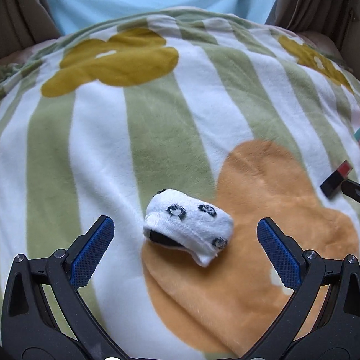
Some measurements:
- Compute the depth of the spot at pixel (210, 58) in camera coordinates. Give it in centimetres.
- ~21.9 centimetres
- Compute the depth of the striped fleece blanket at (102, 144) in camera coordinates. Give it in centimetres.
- ~15.8 centimetres
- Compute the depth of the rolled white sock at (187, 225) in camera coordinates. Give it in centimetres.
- ~11.8 centimetres
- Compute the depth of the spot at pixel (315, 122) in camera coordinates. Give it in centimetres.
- ~21.0 centimetres
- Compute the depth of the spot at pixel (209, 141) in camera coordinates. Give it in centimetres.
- ~17.4 centimetres
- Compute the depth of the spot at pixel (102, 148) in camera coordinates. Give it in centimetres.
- ~15.6 centimetres
